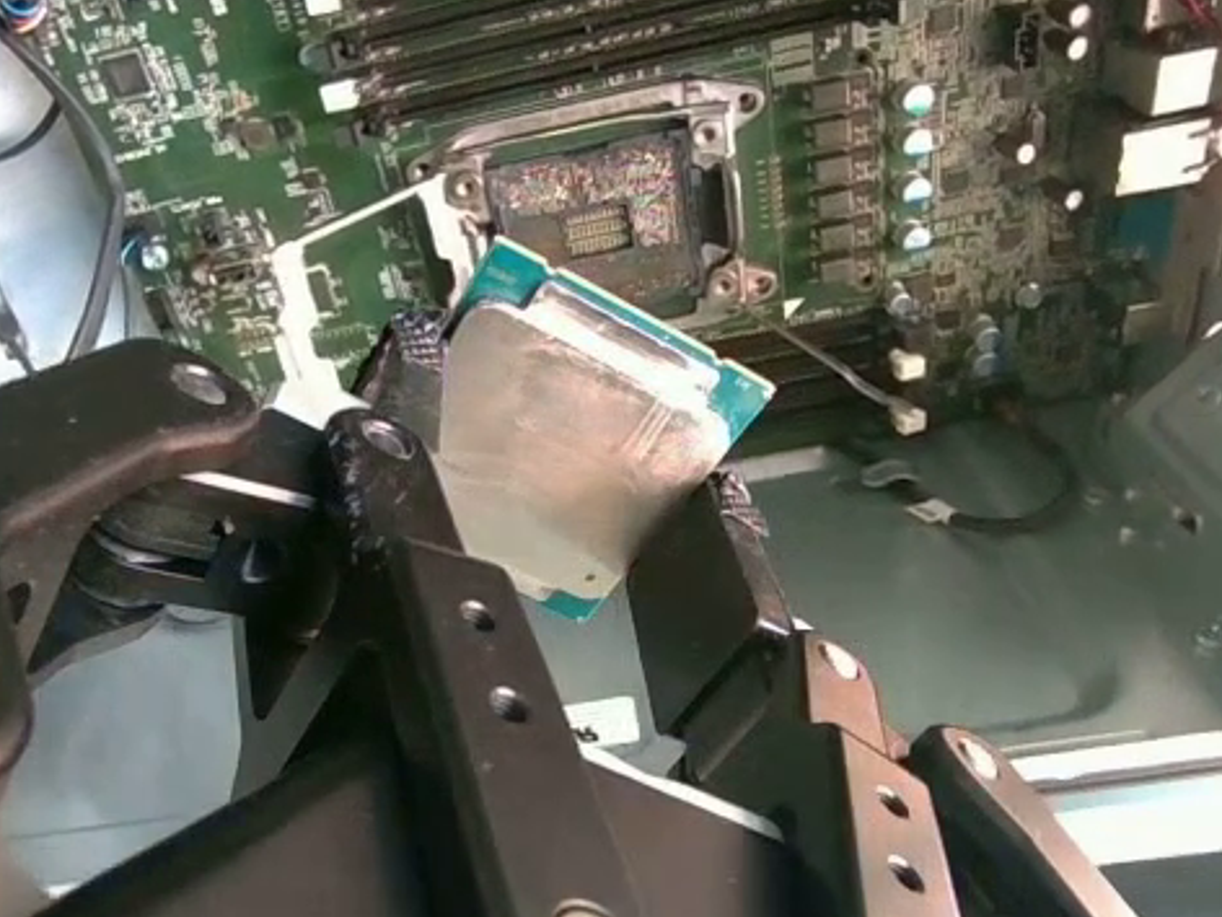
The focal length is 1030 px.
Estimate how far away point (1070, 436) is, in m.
0.324
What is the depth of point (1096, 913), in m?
0.093
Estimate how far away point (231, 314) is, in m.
0.327
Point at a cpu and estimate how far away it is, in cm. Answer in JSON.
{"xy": [573, 439], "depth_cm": 14.5}
